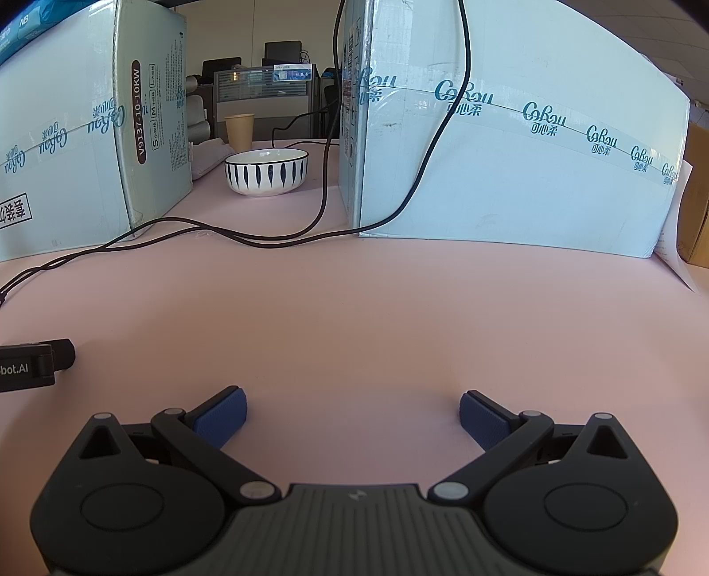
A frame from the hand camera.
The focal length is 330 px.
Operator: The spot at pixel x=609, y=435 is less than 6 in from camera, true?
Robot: Yep
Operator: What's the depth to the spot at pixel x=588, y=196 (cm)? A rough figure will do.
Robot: 28 cm
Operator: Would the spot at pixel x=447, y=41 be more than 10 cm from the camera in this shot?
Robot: Yep
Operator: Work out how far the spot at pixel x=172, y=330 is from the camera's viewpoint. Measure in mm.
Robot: 179 mm
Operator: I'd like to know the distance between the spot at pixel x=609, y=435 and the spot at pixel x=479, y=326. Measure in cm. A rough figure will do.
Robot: 14 cm
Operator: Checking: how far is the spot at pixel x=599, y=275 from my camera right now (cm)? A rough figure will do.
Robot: 28 cm
